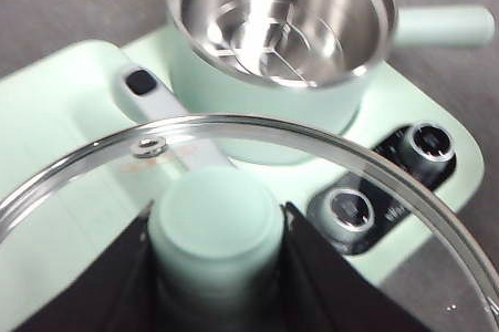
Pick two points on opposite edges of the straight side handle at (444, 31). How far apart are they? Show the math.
Real size ~ 3.1 cm
Endpoints: (444, 6), (445, 47)
Size in the image = sqrt((445 - 444)**2 + (47 - 6)**2) = 41 px
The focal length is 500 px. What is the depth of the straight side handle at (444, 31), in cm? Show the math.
Depth = focal length * real size / size in the image = 500 * 3.1 / 41 = 37.8 cm
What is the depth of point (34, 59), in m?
0.479
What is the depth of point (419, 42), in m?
0.373
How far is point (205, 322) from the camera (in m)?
0.108
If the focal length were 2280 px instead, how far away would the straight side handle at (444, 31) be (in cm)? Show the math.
Depth = focal length * real size / size in the image = 2280 * 3.1 / 41 = 172.4 cm
